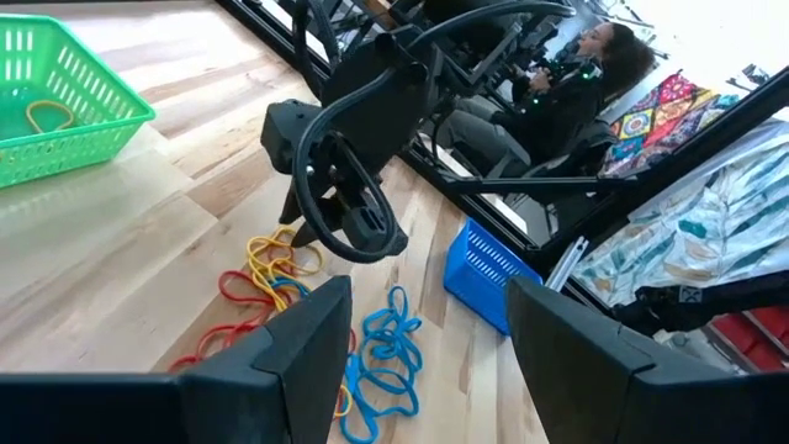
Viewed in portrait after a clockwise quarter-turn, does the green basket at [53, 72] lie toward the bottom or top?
top
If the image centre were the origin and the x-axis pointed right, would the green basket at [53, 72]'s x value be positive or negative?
negative
